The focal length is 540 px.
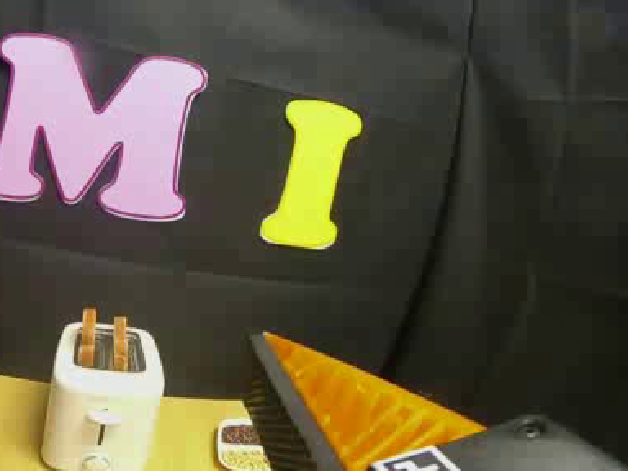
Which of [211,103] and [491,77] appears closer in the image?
[211,103]

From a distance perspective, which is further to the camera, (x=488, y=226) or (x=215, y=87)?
(x=488, y=226)

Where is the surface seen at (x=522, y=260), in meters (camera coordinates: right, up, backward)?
(0.404, -0.073, -0.975)

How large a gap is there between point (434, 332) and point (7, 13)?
1.012 meters

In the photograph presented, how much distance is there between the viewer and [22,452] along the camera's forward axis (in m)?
0.491

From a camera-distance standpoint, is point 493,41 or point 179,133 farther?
point 493,41

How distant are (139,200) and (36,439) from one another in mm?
432

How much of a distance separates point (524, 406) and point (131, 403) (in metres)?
0.750

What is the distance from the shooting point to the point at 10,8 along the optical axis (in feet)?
2.120

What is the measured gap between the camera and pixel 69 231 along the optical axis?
741 millimetres

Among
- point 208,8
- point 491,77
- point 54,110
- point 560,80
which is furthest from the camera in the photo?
point 491,77

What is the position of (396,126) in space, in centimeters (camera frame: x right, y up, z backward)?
(16.0, 21.9, -97.6)

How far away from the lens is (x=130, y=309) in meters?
0.802

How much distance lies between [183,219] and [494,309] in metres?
0.624

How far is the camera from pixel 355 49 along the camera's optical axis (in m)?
0.921

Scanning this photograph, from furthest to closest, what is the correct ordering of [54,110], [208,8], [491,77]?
[491,77], [208,8], [54,110]

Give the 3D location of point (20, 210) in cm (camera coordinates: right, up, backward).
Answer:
(-42.6, 3.2, -70.3)

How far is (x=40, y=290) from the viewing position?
736 mm

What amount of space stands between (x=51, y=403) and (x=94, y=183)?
16.02 inches

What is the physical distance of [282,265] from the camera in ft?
2.970

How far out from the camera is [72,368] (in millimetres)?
497

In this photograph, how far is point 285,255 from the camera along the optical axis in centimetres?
90.5

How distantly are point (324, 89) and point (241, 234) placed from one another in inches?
12.51
